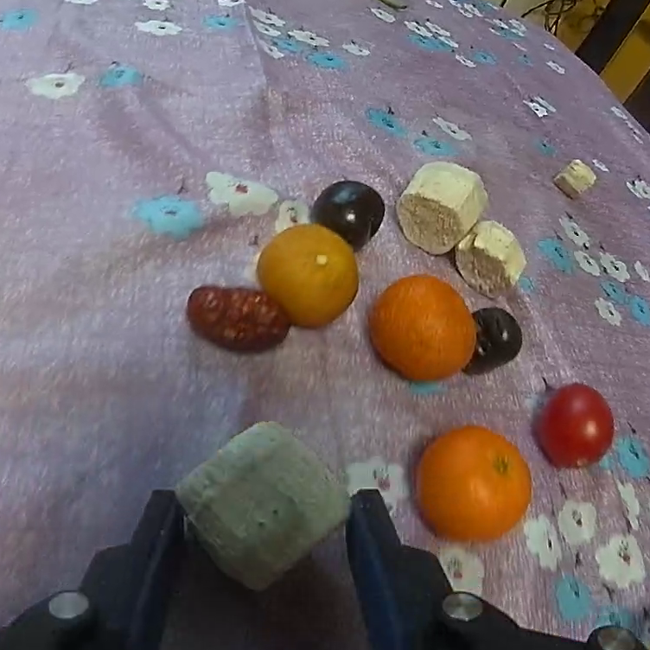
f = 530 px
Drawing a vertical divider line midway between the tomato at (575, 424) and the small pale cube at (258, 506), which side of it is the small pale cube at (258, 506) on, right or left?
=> Left
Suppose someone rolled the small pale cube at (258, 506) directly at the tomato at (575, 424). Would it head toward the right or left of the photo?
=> Right
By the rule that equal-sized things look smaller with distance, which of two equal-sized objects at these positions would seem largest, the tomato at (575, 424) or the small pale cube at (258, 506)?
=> The small pale cube
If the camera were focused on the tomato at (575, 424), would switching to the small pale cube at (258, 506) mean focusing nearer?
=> Yes
